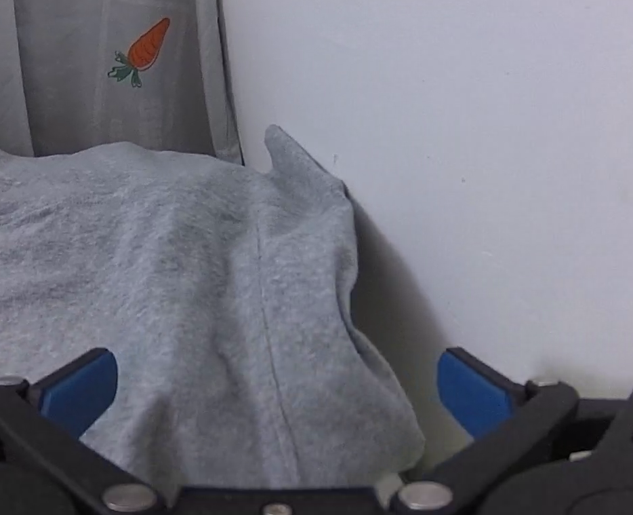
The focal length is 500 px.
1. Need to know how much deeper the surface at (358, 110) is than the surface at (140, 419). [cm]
My estimate is 6.7 cm.
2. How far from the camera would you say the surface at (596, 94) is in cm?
12.5 cm or so.
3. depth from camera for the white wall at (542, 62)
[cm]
Around 13.8 cm.
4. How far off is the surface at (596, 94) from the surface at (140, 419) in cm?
Straight line: 19.1 cm.
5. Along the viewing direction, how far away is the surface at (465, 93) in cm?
17.5 cm or so.
